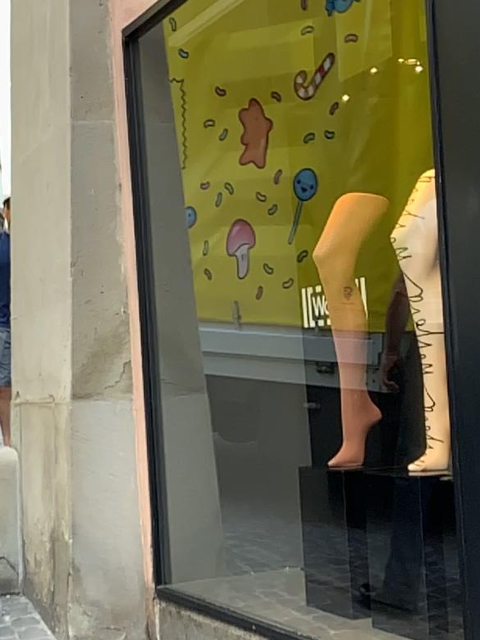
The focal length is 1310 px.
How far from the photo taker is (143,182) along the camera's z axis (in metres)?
4.26

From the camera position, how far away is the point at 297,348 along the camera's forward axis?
4.27 m

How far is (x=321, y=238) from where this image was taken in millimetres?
3613

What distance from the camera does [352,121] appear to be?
3.99 m

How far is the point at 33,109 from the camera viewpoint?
14.5 feet

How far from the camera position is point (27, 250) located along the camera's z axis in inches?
177

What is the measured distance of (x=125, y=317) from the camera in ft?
13.8
